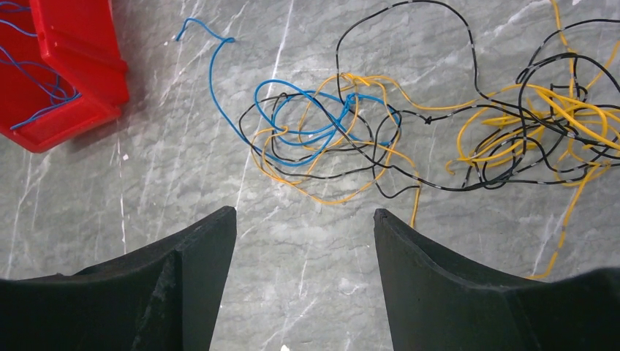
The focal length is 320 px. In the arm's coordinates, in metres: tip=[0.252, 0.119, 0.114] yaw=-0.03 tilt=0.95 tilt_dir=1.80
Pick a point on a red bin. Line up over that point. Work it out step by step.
Red bin: at (74, 45)
Going straight down, the gripper lands at: (355, 202)
Error right in the image ≈ -0.230 m
Error up in the image ≈ 0.132 m
Image right, in the arm's axes = (cos(yaw), sin(yaw)) = (cos(-0.03), sin(-0.03)) = (1.000, -0.030)
Image up, in the arm's axes = (-sin(yaw), cos(yaw)) = (0.030, 1.000)
Move = error right · image right + error up · image up = -0.230 · (1.000, -0.030) + 0.132 · (0.030, 1.000) = (-0.226, 0.139) m
Goal = tip + move = (0.252, 0.119) + (-0.226, 0.139) = (0.026, 0.258) m
Distance to move = √((-0.226)² + 0.139²) = 0.265 m
Already lined up (within 0.02 m)? 0.265 ≥ 0.02, so no
